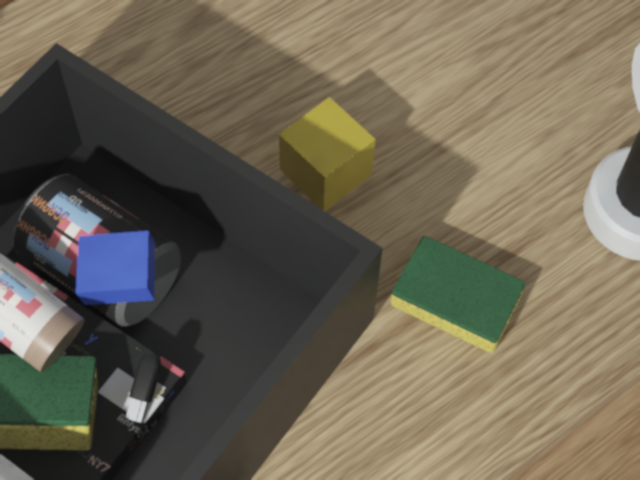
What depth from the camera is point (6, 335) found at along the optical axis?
81.7cm

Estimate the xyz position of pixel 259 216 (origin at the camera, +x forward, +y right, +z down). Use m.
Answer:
(0.896, -0.045, -0.018)

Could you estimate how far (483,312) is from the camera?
918 millimetres

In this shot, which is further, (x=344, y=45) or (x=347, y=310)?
(x=344, y=45)

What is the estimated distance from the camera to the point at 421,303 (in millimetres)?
920

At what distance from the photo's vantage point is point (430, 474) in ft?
2.892

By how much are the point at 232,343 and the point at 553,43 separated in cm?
40.2

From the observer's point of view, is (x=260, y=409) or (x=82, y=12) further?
(x=82, y=12)

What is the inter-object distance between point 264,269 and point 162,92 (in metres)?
0.195

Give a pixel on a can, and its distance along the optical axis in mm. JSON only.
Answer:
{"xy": [85, 215], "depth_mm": 893}

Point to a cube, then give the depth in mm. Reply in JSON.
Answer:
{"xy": [326, 154], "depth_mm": 948}

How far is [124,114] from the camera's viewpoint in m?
0.908

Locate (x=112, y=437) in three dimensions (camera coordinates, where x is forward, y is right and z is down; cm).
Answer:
(86.3, -14.9, 14.2)

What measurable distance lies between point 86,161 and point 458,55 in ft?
1.106

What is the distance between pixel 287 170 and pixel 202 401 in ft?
0.683

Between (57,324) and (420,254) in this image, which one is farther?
(420,254)

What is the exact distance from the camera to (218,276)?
0.953 m

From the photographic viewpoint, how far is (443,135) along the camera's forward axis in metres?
1.023

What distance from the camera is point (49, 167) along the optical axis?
3.232ft
